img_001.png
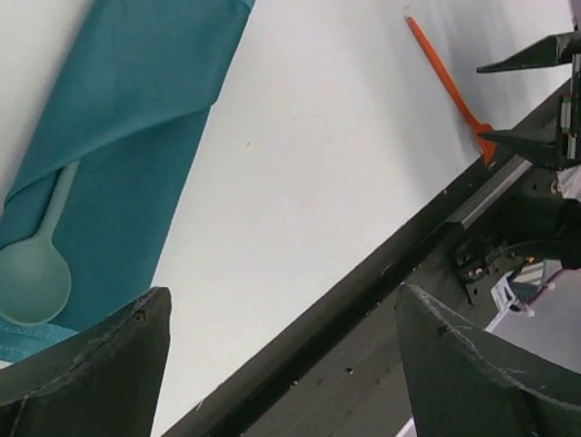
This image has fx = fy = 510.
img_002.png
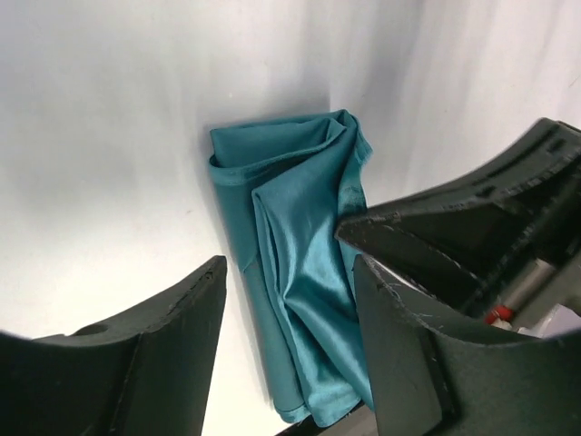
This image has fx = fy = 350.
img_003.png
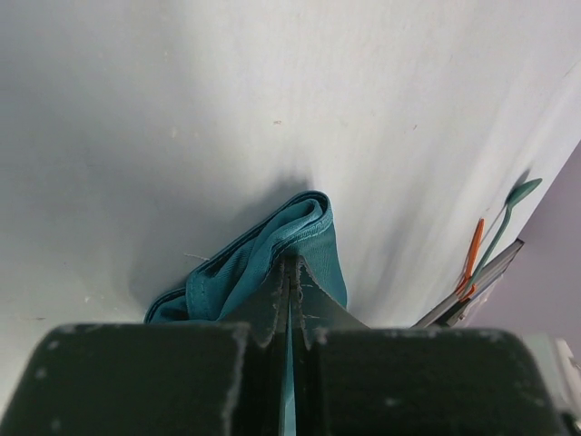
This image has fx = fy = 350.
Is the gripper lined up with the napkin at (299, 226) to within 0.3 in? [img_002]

No.

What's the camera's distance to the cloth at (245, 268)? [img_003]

That's 5.4 in.

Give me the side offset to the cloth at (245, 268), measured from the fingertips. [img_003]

Around 0.6 in to the left.

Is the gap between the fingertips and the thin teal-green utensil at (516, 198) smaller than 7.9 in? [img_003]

No.

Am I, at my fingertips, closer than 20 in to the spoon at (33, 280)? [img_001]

Yes.

